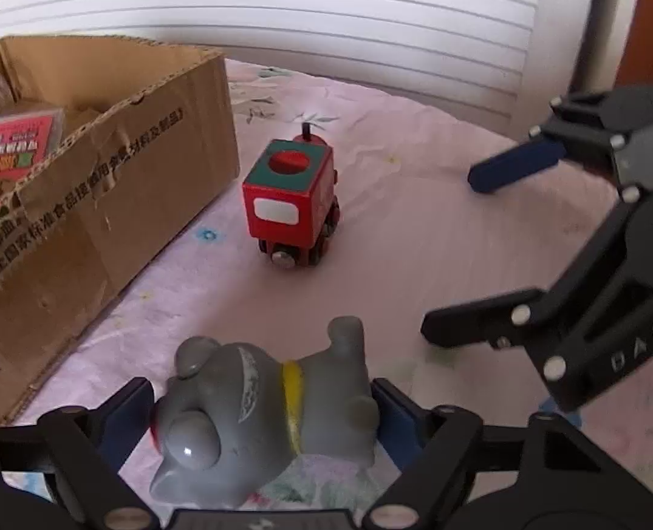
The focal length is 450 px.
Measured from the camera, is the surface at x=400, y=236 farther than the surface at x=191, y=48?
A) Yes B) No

A

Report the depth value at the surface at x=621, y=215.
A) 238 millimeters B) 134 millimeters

B

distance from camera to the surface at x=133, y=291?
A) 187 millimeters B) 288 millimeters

A

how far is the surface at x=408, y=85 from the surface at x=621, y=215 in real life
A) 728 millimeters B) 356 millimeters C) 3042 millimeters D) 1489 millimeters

B

